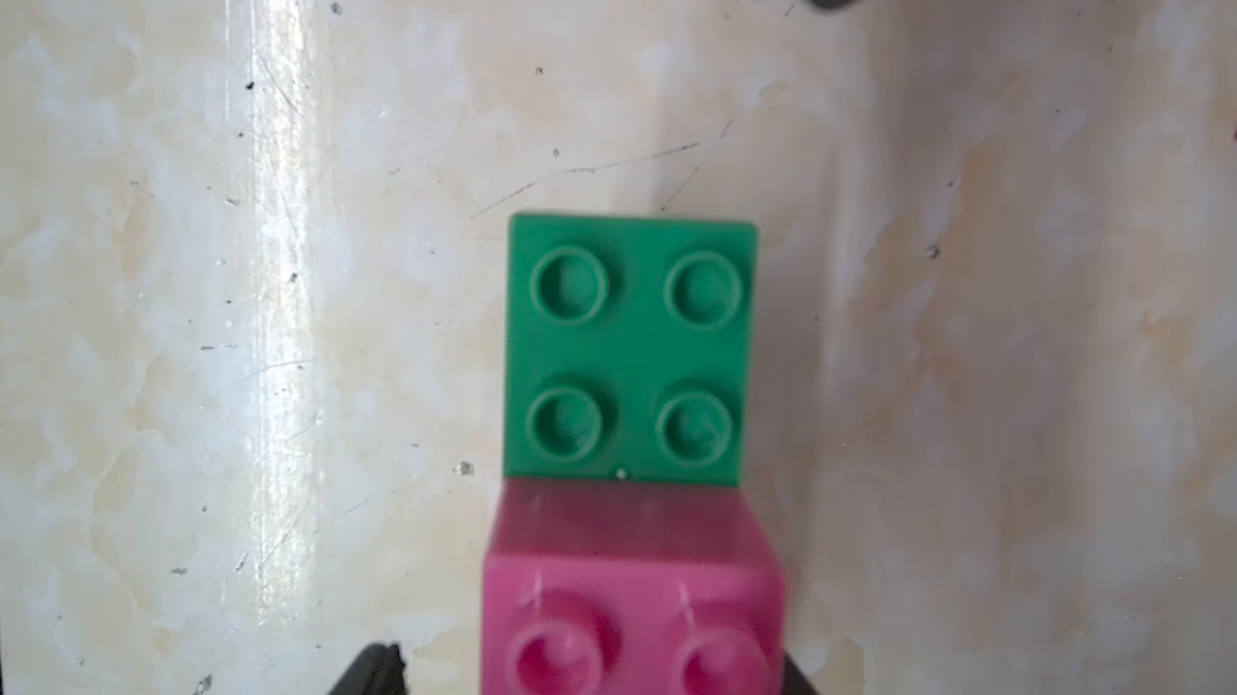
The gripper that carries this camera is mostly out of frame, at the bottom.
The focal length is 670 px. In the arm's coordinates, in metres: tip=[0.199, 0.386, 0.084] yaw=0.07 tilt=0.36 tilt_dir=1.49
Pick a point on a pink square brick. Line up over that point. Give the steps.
Pink square brick: at (635, 576)
Going straight down, the gripper lands at: (576, 685)
Gap right in the picture ≈ 0.004 m
Gap up in the picture ≈ 0.027 m
Picture right, in the arm's axes = (cos(yaw), sin(yaw)) = (cos(0.07), sin(0.07)) = (0.998, 0.070)
Picture up, in the arm's axes = (-sin(yaw), cos(yaw)) = (-0.070, 0.998)
Move = gap right × picture right + gap up × picture up = 0.004 × (0.998, 0.070) + 0.027 × (-0.070, 0.998) = (0.002, 0.027) m
Target = tip + move = (0.199, 0.386) + (0.002, 0.027) = (0.201, 0.413) m
Distance to move = √(0.002² + 0.027²) = 0.027 m
Lined up before moving (within 0.02 m)? 0.027 ≥ 0.02, so no
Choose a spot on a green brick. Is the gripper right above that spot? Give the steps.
Green brick: at (628, 295)
Going straight down, the gripper lands at: (576, 685)
Gap right in the picture ≈ 0.005 m
Gap up in the picture ≈ 0.053 m
Picture right, in the arm's axes = (cos(yaw), sin(yaw)) = (cos(0.07), sin(0.07)) = (0.998, 0.070)
Picture up, in the arm's axes = (-sin(yaw), cos(yaw)) = (-0.070, 0.998)
Move = gap right × picture right + gap up × picture up = 0.005 × (0.998, 0.070) + 0.053 × (-0.070, 0.998) = (0.001, 0.053) m
Target = tip + move = (0.199, 0.386) + (0.001, 0.053) = (0.200, 0.439) m
Distance to move = √(0.001² + 0.053²) = 0.053 m
Lined up (within 0.02 m)? 0.053 ≥ 0.02, so no
